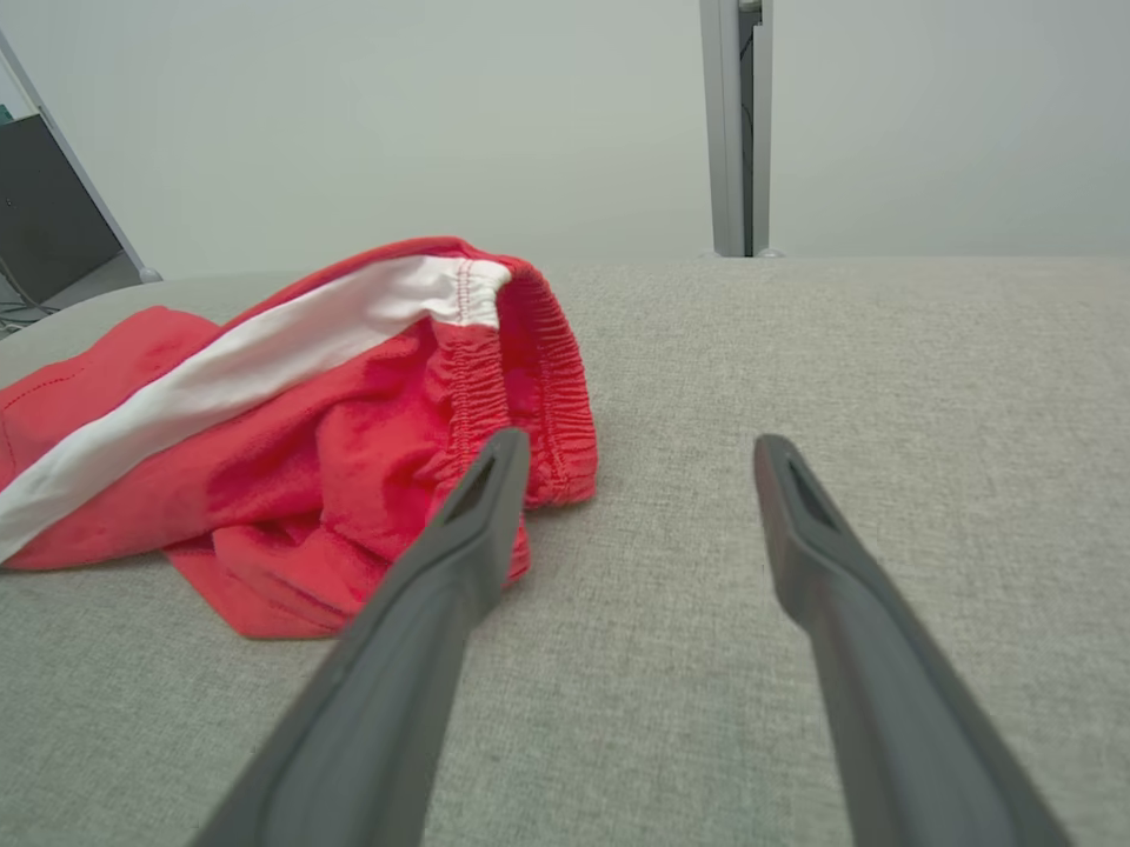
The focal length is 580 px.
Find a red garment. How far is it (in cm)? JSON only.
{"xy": [256, 445], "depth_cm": 18.5}
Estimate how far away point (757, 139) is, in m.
0.59
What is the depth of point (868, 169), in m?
0.58
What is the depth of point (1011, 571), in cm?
16.7
